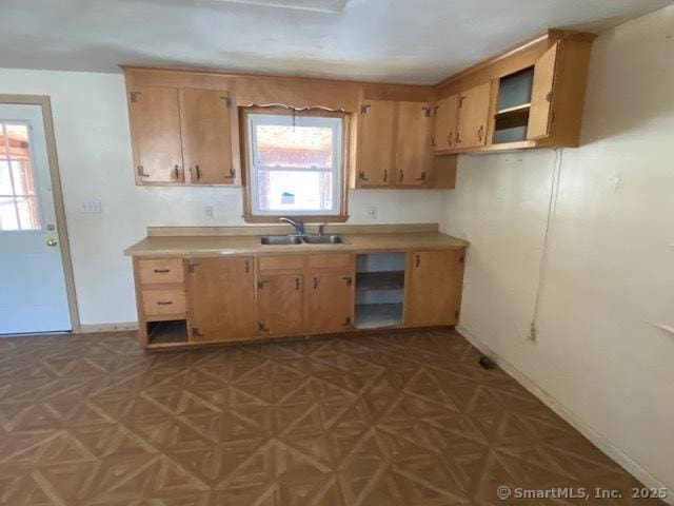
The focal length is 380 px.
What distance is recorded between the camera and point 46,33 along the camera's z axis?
218 cm

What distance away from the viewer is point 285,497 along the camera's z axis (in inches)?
69.1

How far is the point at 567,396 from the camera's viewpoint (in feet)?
7.68

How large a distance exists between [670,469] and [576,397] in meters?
0.54

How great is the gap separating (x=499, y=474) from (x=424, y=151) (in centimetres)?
256

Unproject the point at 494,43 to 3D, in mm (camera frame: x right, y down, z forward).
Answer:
(955, -1268, 2285)

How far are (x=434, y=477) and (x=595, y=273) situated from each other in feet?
4.65

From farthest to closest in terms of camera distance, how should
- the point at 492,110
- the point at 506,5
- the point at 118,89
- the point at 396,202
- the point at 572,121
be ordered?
the point at 396,202 > the point at 118,89 > the point at 492,110 > the point at 572,121 > the point at 506,5

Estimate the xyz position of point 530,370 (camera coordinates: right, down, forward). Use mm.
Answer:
(1362, 828, 2656)

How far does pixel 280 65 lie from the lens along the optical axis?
9.11 ft

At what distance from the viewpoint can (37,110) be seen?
301 centimetres

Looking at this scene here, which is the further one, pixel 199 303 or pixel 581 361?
pixel 199 303

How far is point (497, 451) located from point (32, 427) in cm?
265

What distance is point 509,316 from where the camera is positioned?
113 inches

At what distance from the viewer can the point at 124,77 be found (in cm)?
296

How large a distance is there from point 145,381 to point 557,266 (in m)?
2.90

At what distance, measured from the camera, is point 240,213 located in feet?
11.4

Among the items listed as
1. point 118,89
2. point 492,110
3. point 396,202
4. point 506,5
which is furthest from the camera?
point 396,202

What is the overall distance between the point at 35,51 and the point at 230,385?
8.53 ft

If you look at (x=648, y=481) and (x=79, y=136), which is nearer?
(x=648, y=481)

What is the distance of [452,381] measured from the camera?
2.75 metres

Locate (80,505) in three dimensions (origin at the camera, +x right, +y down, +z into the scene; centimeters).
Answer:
(-115, 113, 168)

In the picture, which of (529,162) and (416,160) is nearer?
(529,162)
